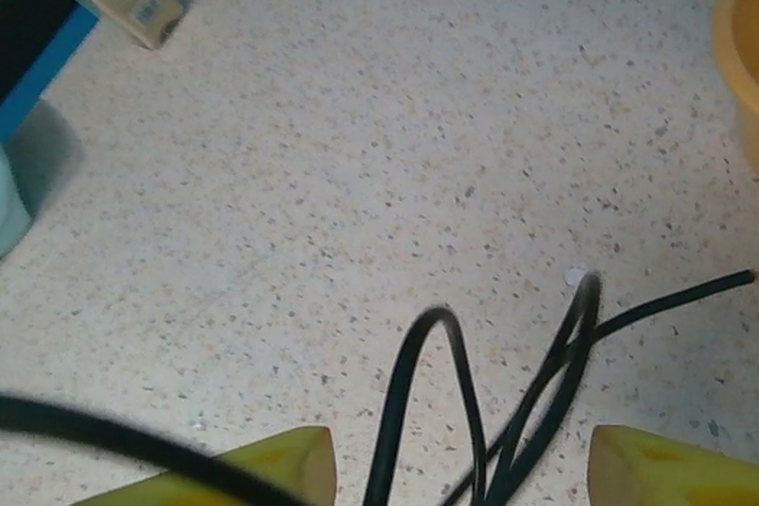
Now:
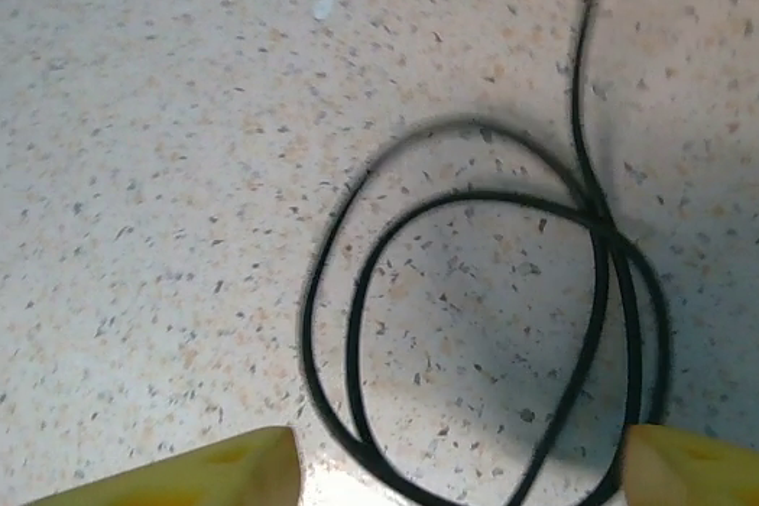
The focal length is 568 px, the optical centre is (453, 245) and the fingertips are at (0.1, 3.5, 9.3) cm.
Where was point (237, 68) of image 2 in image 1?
[490, 303]
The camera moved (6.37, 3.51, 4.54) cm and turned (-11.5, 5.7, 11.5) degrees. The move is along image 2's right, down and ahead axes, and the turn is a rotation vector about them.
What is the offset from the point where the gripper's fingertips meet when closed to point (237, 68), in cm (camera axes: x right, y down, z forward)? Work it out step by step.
In image 1: (490, 303)
Lens distortion: small
Corrected for the turn = (490, 303) rotated by (11.5, -5.7, -11.5) degrees = (433, 186)
Shift in x = 433 - 237 = 196 px
Pixels from centre = 433 - 453 = -20 px
Depth = (focal length · move right - pixels from centre · move ahead) / shift = (568 · 6.37 - (-20) · 4.54) / 196 = (3618.16 - (-90.8)) / 196 = 3708.96 / 196 = 18.9 cm
Right of the camera = (x - centre x) · depth / focal length = (237 - 453) · 18.9 / 568 = -7.2 cm
Down from the camera = (y - centre y) · depth / focal length = (68 - 245) · 18.9 / 568 = -5.9 cm
Offset = (right, down, depth) - fingertips = (-7.2, -5.9, 18.9) - (0.1, 3.5, 9.3) = (-7.3, -9.4, 9.6) cm
Between the fingers? no
